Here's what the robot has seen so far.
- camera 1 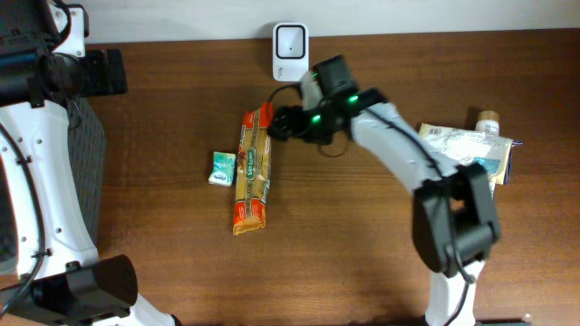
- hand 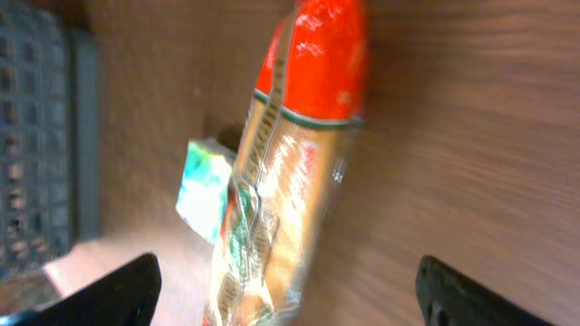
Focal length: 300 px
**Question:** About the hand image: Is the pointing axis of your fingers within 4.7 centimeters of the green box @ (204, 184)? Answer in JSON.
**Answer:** {"result": false}

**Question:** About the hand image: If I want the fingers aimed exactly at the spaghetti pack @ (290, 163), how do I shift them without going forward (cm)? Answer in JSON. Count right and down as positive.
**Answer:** {"right_cm": 0.1, "down_cm": -0.3}

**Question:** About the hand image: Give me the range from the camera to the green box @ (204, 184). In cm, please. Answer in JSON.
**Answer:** {"result_cm": 24.4}

